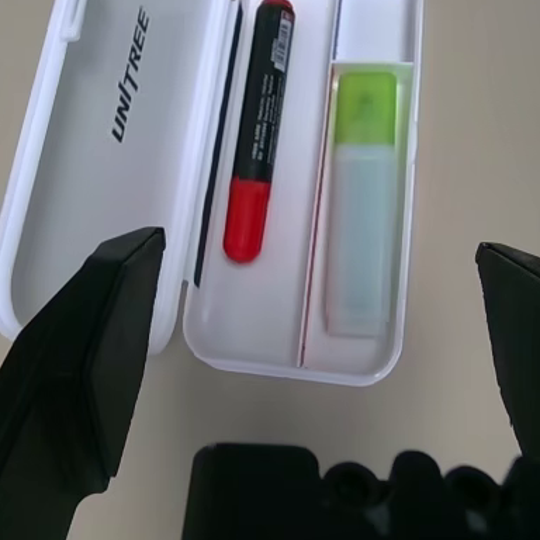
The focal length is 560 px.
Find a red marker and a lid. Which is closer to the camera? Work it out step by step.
Red marker: pixel (270, 49), depth: about 25.2 cm
Lid: pixel (107, 165), depth: about 19.6 cm
Depths: 19.6 < 25.2
Answer: lid
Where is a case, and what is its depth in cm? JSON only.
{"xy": [132, 118], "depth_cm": 20.9}
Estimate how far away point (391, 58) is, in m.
0.255
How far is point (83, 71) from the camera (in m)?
0.182
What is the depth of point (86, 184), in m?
0.185
